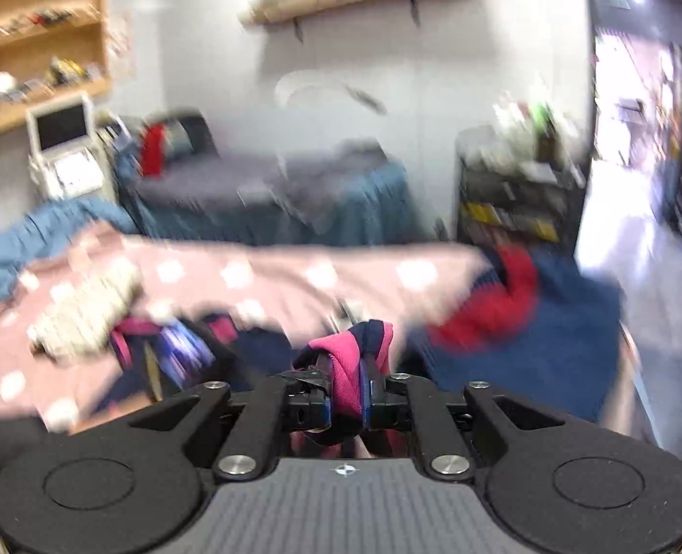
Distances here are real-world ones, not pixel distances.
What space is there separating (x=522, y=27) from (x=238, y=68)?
65.17 inches

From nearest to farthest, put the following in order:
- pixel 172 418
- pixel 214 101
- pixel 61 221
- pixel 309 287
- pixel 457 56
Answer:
pixel 172 418, pixel 309 287, pixel 61 221, pixel 457 56, pixel 214 101

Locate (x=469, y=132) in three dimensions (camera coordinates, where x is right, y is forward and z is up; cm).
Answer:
(54.6, 139.1, 61.5)

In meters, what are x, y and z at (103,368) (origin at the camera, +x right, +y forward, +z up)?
(-0.412, 0.516, -0.160)

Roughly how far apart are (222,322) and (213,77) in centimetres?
217.3

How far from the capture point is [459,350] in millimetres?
280

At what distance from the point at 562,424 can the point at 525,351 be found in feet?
0.787

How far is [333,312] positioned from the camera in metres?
0.597

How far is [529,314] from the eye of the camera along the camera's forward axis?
306mm

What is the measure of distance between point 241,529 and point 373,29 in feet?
5.923

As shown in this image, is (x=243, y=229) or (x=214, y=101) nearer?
(x=243, y=229)

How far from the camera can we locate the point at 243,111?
206.0 cm

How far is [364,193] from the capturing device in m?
1.228

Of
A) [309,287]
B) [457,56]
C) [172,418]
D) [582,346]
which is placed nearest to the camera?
[172,418]

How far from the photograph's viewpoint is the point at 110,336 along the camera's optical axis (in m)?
0.563

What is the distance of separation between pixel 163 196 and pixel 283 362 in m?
1.507

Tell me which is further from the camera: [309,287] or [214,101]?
[214,101]

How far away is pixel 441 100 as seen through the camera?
1395mm

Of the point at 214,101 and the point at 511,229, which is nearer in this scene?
the point at 511,229

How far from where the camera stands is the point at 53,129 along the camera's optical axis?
126.4cm

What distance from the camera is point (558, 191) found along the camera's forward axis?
0.859m

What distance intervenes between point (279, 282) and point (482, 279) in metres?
0.452

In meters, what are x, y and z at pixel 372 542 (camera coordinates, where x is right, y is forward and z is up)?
(0.004, 0.040, -0.036)
